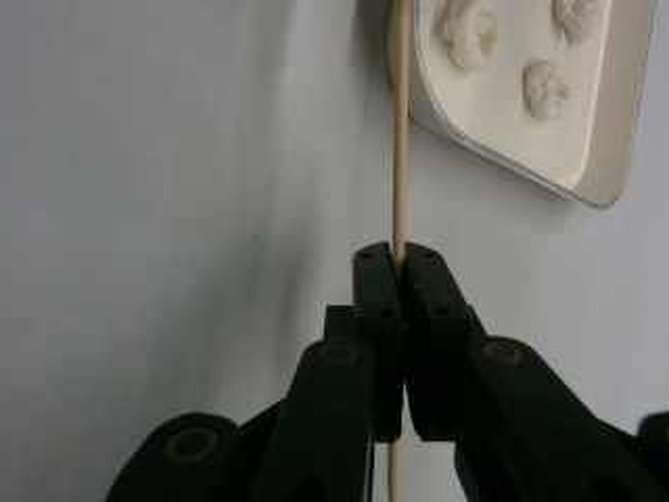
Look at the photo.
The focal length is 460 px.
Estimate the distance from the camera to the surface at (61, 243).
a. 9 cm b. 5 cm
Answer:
a
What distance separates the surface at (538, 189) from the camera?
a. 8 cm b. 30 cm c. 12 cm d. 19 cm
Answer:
d
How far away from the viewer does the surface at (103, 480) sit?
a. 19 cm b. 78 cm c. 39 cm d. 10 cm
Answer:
d
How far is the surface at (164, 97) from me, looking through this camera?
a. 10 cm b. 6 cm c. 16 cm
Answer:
a
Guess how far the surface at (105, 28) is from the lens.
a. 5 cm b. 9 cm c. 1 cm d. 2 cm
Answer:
b
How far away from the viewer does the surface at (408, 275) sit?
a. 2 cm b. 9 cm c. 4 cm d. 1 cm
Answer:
b
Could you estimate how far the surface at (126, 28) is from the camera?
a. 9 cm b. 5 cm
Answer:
a
